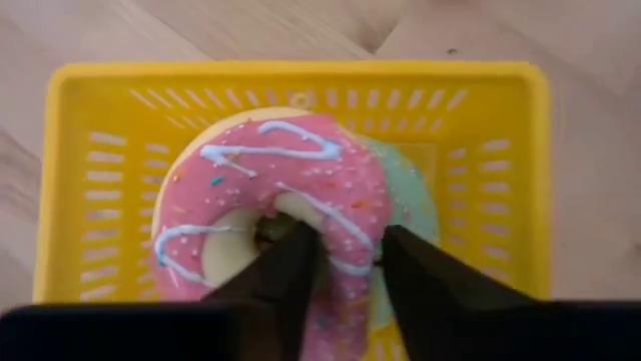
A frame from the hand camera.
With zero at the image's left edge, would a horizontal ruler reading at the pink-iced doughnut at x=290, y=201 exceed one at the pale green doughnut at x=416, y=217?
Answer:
no
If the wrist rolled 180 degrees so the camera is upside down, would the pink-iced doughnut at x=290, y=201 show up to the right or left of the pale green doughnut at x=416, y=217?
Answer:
right
